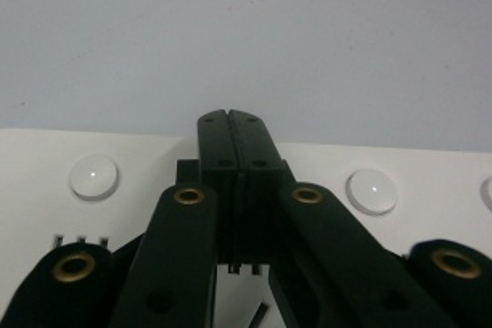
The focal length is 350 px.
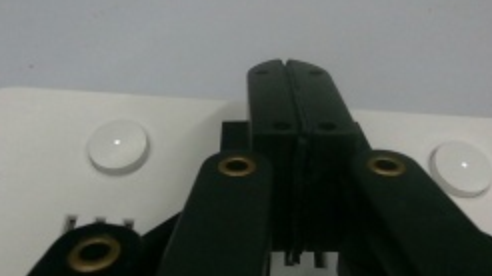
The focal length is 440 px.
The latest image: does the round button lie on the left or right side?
left
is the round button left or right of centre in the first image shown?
right
